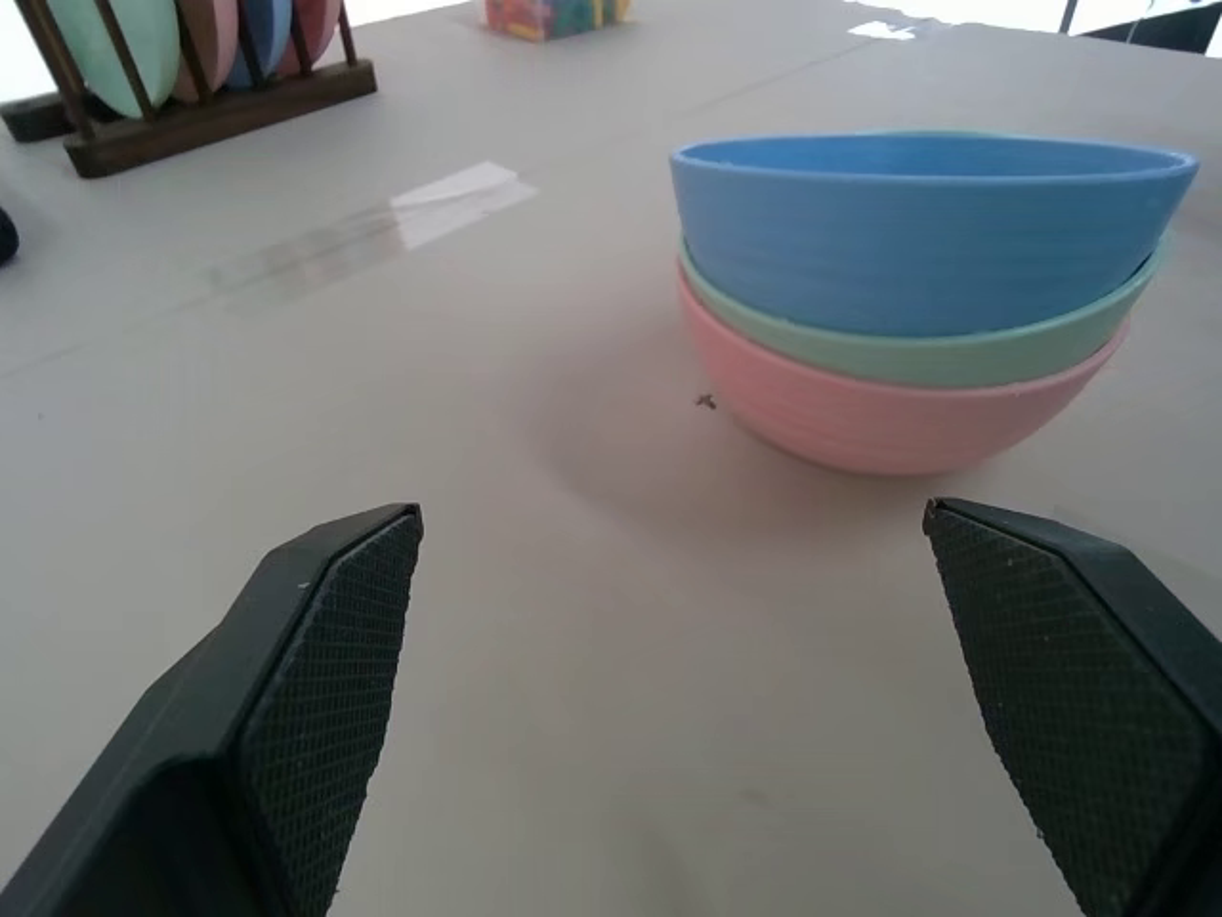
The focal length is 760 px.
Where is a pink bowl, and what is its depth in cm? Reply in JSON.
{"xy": [854, 425], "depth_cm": 20.0}
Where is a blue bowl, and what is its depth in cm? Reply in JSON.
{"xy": [863, 234], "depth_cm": 16.6}
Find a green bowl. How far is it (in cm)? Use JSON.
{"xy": [1033, 352], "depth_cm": 17.8}
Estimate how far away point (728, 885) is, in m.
0.139
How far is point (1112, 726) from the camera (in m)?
0.066
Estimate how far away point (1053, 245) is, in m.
0.161
